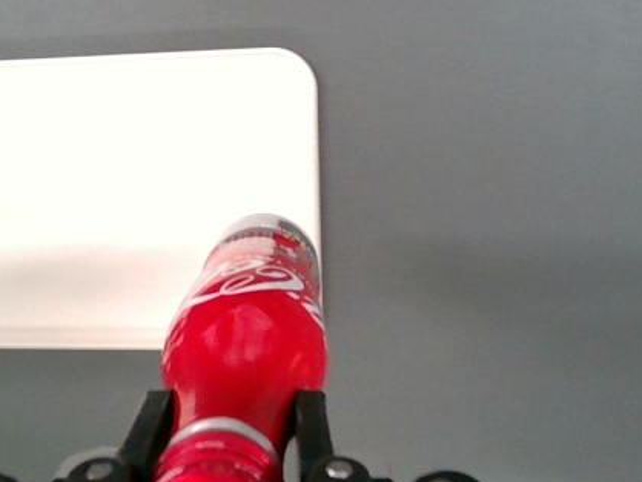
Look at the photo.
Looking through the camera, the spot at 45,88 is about 19.3 inches away.
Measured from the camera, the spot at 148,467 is 4.7 inches away.
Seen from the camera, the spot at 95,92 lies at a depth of 19.4 inches.
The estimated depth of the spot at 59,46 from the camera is 19.0 inches.
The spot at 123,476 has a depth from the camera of 4.3 inches.
